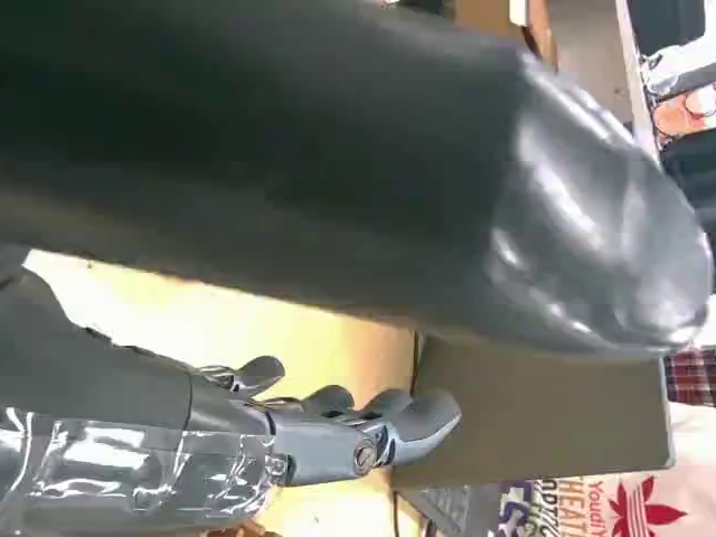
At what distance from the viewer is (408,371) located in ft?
1.800

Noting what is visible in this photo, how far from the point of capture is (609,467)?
0.960ft

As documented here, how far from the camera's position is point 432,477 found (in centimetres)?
40.9

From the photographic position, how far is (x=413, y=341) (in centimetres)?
56.9
